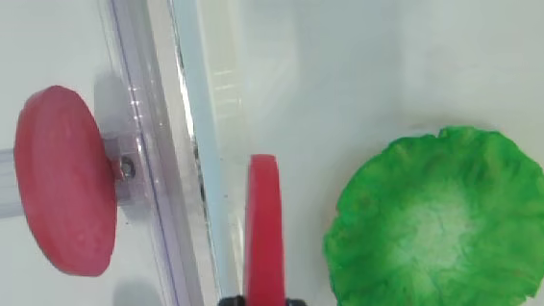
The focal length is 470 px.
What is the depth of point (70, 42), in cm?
22.5
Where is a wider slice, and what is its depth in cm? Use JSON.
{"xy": [62, 165], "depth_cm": 17.9}
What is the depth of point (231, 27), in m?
0.225
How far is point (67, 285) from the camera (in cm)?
26.5
